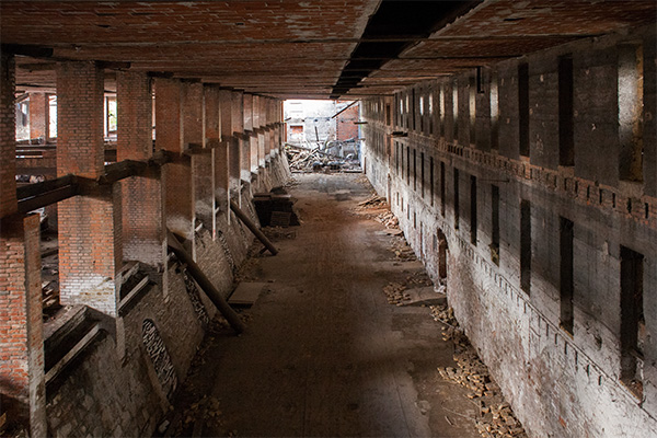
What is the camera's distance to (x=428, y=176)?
1953 centimetres

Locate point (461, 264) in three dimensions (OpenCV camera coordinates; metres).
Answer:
(3.40, 1.16, 15.30)

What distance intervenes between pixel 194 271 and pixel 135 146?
11.8ft

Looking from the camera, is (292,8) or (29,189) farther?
(29,189)

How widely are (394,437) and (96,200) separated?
6.70 metres

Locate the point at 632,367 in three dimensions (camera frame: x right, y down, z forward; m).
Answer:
(3.66, 1.79, 7.22)

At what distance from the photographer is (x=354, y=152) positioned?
5703 centimetres

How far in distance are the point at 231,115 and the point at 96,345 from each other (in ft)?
46.4

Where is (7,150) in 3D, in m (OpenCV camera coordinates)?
(-4.12, -0.88, 7.68)

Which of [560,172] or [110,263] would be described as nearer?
[560,172]

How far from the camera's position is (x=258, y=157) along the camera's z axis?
31594 mm

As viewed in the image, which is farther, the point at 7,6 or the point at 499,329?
the point at 499,329

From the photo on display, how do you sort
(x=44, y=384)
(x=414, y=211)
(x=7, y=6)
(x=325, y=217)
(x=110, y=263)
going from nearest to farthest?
(x=7, y=6) < (x=44, y=384) < (x=110, y=263) < (x=414, y=211) < (x=325, y=217)

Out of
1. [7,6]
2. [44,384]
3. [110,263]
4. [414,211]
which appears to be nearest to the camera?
[7,6]

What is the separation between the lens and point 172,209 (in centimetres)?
1573

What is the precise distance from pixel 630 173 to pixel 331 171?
43403 millimetres

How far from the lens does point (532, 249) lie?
10273 mm

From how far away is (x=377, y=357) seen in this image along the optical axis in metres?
13.9

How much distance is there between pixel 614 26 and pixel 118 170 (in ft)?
28.0

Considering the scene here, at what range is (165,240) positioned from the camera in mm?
13484

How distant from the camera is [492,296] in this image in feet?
41.2

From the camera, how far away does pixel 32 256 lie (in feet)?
26.0

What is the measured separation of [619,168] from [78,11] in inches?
240
